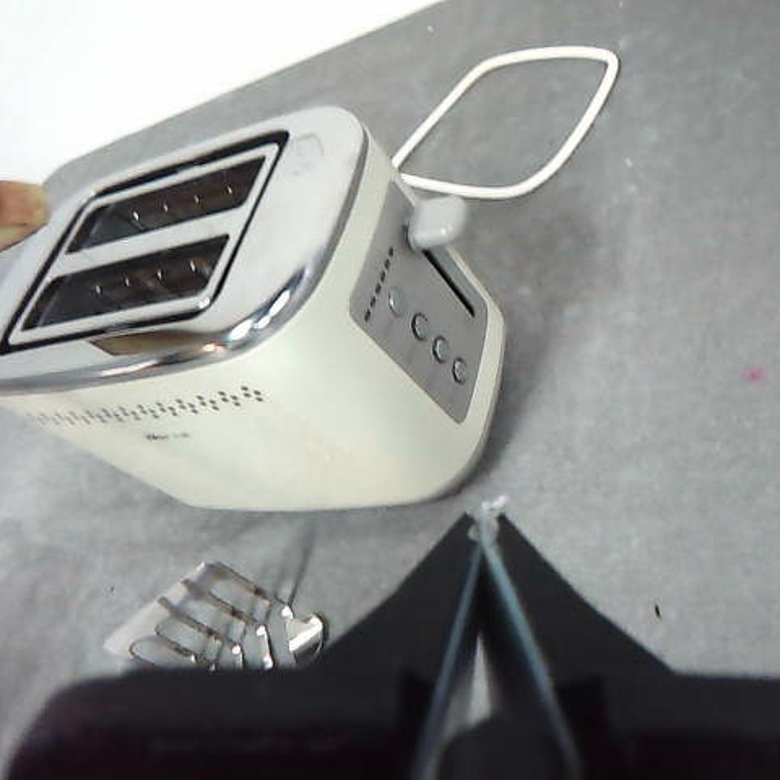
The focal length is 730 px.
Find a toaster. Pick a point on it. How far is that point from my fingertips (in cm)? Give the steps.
Where the fingertips would meet: pixel (491, 529), depth ≈ 13.4 cm
Toaster: pixel (246, 320), depth ≈ 29.2 cm
Forward = object depth − fingertip depth = 29.2 − 13.4 = 15.8 cm
Right of the fingertips ≈ -9.8 cm
Down from the fingertips ≈ -5.2 cm
Straight-line distance = √(forward² + right² + down²) = √(15.8² + (-9.8)² + (-5.2)²) = 19.3 cm
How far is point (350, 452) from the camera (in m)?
0.36
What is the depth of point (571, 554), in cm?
37.9
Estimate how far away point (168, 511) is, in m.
0.54
